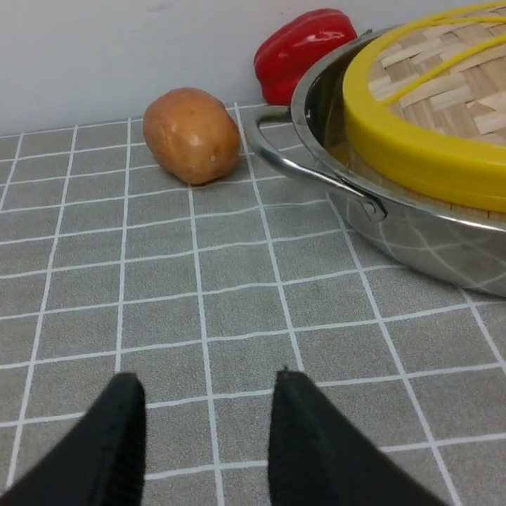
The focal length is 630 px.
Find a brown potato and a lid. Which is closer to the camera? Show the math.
Brown potato: at (192, 138), depth: about 42.0 cm
Lid: at (492, 90), depth: about 29.9 cm
Compare the depths: 29.9 < 42.0
Closer: lid
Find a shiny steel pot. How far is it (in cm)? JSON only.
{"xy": [498, 258], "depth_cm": 28.1}
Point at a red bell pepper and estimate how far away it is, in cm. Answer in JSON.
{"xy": [318, 32], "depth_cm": 47.5}
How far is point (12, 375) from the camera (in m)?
0.33
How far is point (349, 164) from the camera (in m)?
0.36
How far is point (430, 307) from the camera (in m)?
0.33
